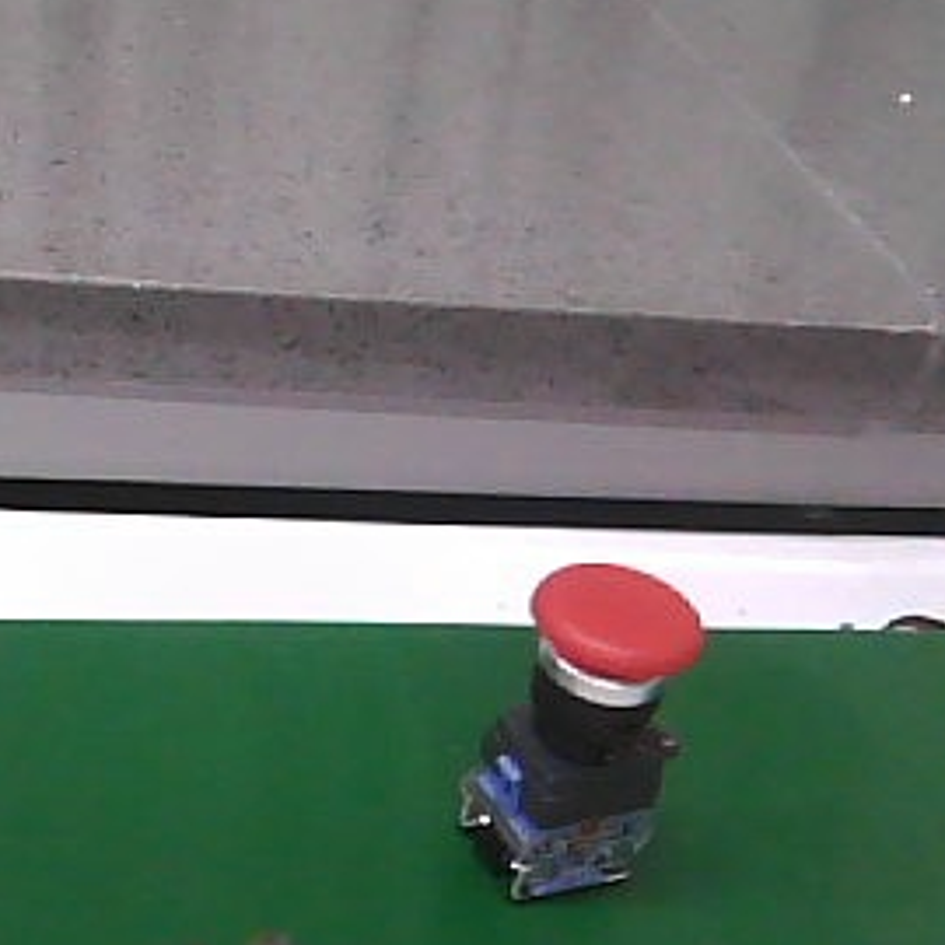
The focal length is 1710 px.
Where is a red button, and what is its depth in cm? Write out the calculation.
Location: (617, 621)
Edge pixels: (537, 623), (698, 623)
Size in the image = 698 - 537 = 161 px
Physical size ~ 3.5 cm
Distance from the camera = focal length * physical size / size in the image = 1710 * 3.5 / 161 = 37.2 cm
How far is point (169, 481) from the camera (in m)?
0.647
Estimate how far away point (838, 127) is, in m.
0.787
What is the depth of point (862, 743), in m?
0.467
